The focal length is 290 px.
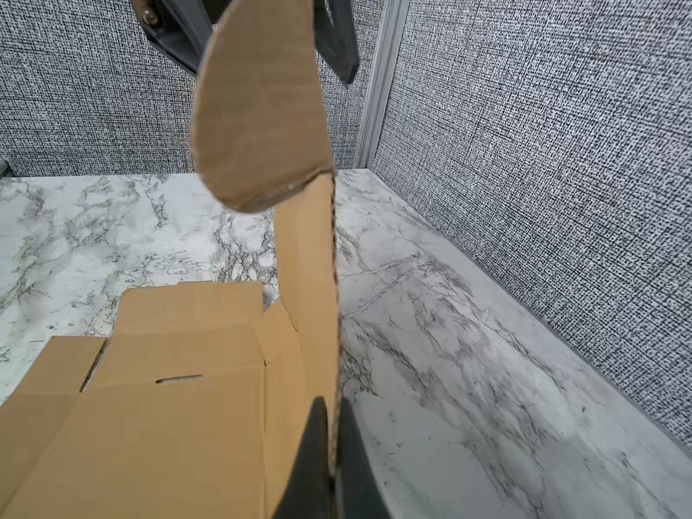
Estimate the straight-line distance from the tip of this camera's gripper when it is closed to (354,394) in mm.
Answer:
218

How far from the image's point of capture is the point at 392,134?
71.0cm

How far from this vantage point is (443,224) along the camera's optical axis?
23.12 inches

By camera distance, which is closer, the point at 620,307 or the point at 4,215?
the point at 620,307

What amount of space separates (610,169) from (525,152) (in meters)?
0.108

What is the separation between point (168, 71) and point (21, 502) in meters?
0.601

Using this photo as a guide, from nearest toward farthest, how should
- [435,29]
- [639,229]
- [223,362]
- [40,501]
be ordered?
[40,501] → [223,362] → [639,229] → [435,29]

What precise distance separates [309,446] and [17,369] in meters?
0.348

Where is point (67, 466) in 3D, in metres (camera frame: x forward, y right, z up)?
(0.179, -0.175, -0.122)

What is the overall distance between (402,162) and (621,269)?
1.452 feet

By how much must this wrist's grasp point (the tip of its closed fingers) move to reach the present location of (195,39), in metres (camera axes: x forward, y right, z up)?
(0.014, -0.057, 0.129)

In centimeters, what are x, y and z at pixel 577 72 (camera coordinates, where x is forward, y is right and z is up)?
(37.3, 29.2, 22.1)

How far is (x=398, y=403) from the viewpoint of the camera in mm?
300

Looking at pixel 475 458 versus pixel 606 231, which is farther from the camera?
pixel 606 231

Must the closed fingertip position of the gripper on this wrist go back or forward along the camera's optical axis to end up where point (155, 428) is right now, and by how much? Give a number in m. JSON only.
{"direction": "forward", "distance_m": 0.108}

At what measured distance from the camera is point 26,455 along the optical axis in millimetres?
180

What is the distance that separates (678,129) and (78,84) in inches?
32.81

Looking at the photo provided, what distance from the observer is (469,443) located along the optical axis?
283 mm

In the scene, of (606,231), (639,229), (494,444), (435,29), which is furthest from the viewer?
(435,29)

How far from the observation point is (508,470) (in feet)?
0.887

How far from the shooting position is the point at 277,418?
0.215 metres

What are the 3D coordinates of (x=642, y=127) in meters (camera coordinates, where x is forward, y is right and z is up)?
(0.326, 0.324, 0.134)

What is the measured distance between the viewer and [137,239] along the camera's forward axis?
1.383 feet

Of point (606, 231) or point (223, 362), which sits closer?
point (223, 362)

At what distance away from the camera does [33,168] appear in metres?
0.501

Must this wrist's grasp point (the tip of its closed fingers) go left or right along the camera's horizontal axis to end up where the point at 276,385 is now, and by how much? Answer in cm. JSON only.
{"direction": "left", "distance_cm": 5.4}
